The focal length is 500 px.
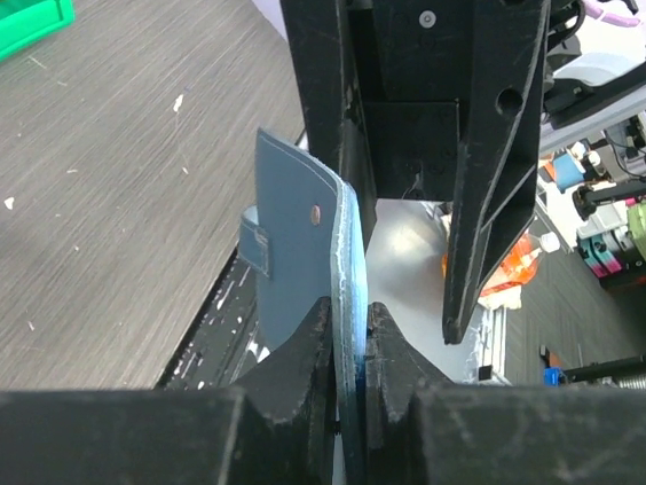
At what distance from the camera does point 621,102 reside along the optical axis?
59.5 centimetres

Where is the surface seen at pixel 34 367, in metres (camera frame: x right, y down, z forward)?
(-0.225, 0.098, 0.400)

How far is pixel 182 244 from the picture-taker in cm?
53.5

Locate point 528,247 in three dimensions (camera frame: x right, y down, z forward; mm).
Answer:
(349, 8, 818)

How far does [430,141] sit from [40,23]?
17.05 inches

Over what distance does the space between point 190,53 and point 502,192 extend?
567mm

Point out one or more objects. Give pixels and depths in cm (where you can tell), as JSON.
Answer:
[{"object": "green bin", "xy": [24, 6], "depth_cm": 48.7}, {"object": "teal card holder", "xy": [299, 241]}]

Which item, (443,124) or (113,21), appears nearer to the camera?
(443,124)

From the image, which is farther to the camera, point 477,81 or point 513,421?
point 477,81

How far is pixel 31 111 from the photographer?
1.541ft

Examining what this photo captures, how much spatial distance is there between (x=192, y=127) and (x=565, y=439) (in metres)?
0.615

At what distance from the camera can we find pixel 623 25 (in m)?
0.397

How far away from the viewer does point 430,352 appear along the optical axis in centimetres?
78.9

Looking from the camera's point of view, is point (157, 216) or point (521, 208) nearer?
point (521, 208)

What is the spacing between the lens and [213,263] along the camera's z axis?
0.555 meters

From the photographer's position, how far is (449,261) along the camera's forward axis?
0.160 m

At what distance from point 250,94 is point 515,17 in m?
0.593

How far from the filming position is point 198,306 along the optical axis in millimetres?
522
